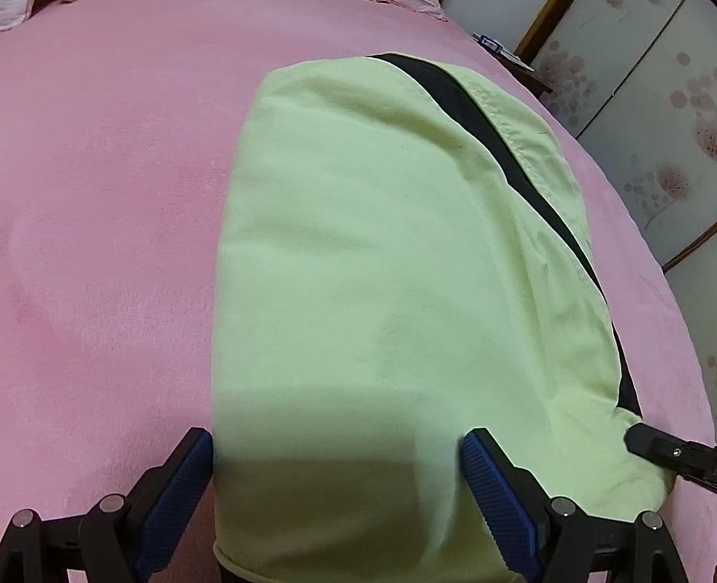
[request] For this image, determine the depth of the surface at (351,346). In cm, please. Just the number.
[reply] 11.1
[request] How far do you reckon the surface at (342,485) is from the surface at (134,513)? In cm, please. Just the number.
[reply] 6.1
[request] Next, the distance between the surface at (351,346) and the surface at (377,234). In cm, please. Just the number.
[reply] 4.6
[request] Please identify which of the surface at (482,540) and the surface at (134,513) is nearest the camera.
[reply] surface at (134,513)
